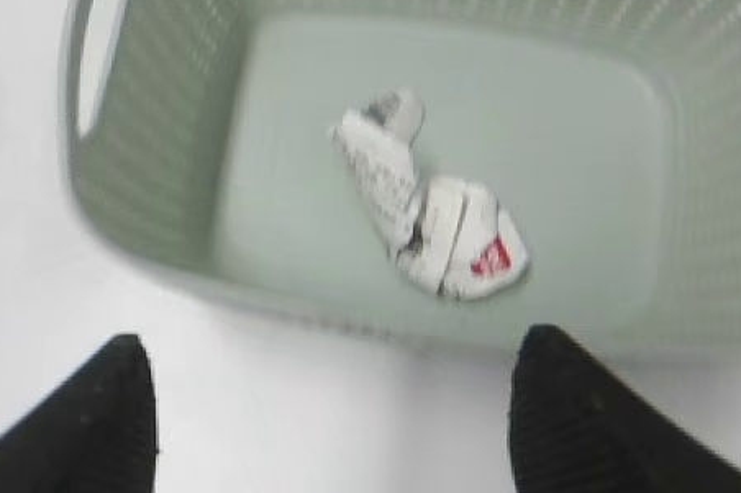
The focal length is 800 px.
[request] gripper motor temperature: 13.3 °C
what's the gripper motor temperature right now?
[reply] the gripper motor is at 13.3 °c.
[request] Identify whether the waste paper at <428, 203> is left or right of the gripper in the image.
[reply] Right, as far as I can tell.
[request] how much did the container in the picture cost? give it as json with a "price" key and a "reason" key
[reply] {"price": null, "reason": "can't tell the price from a photo"}
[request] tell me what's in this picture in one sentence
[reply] a crumpled white wrapper or piece of paper with a red mark lies in a pale green plastic basket on a white surface, with two dark gripper fingers at the bottom of the view.
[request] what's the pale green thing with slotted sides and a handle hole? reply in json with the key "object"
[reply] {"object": "basket"}
